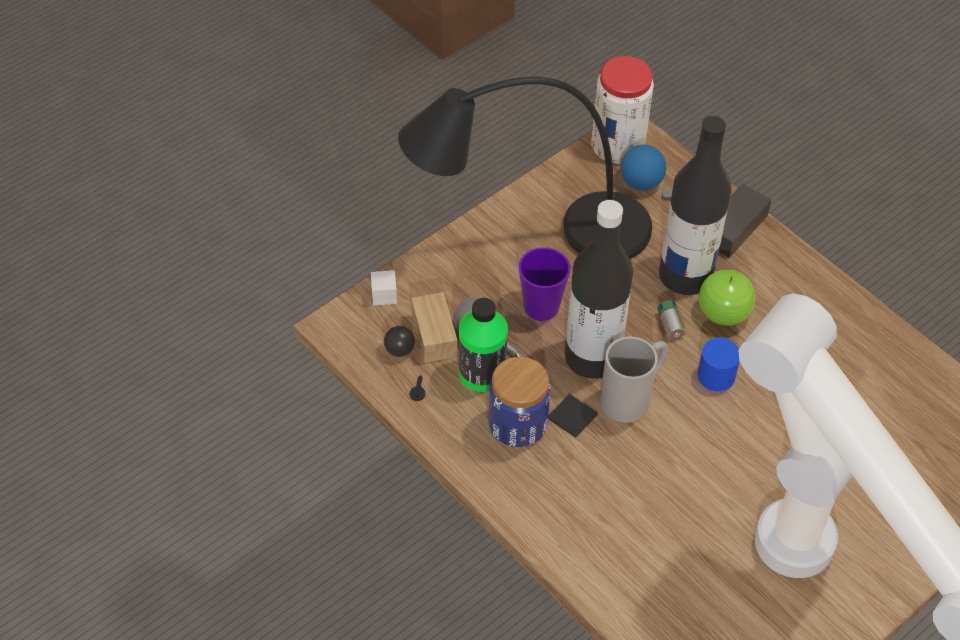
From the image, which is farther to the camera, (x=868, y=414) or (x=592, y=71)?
(x=592, y=71)

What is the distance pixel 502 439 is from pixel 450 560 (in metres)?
1.009

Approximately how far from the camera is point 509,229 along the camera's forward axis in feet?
7.646

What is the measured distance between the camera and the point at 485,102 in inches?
148.71

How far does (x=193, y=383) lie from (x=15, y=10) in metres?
1.216

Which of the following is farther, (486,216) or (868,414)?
(486,216)

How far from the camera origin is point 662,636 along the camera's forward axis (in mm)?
1953

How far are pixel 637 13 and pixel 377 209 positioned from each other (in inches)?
34.61

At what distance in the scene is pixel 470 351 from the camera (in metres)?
2.096

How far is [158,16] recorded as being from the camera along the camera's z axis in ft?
12.905

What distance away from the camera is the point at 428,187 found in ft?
11.869

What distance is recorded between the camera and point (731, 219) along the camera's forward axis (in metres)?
2.298

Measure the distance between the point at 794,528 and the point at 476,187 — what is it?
1796 millimetres

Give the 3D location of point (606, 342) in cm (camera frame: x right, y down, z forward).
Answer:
(16.4, 2.9, 211.4)

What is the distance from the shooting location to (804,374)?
1.741 meters

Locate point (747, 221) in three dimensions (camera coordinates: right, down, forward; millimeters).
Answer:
(377, -139, 2297)

